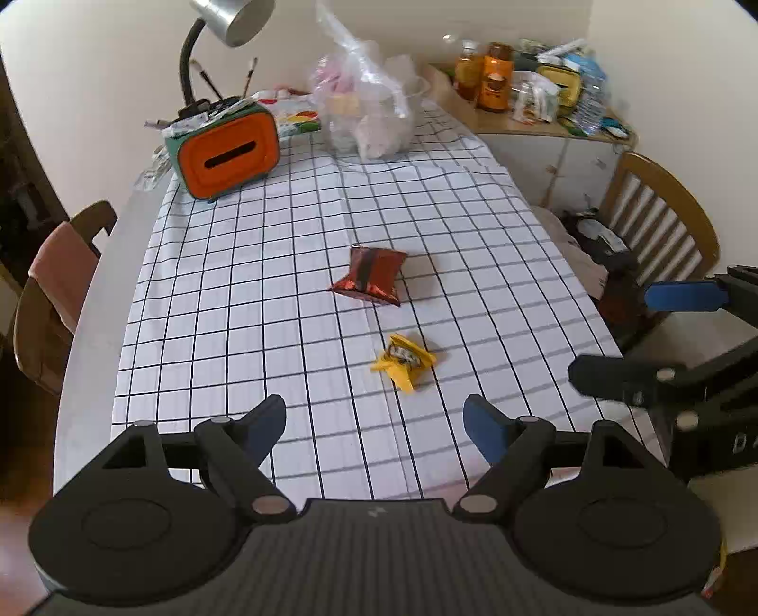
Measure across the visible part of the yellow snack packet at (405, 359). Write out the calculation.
Real size ≈ 5.1 cm
Edge pixels: (391, 380), (417, 343)
Size in the image = sqrt((417 - 391)^2 + (380 - 343)^2) = 45 px
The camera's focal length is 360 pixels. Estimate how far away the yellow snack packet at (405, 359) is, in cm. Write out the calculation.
Depth = focal length * real size / size in the image = 360 * 5.1 / 45 = 40.8 cm
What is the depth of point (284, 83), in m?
0.813
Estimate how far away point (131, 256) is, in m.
0.506
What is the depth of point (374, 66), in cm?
45.3
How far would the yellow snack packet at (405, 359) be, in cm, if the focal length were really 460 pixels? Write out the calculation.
Depth = focal length * real size / size in the image = 460 * 5.1 / 45 = 52.1 cm
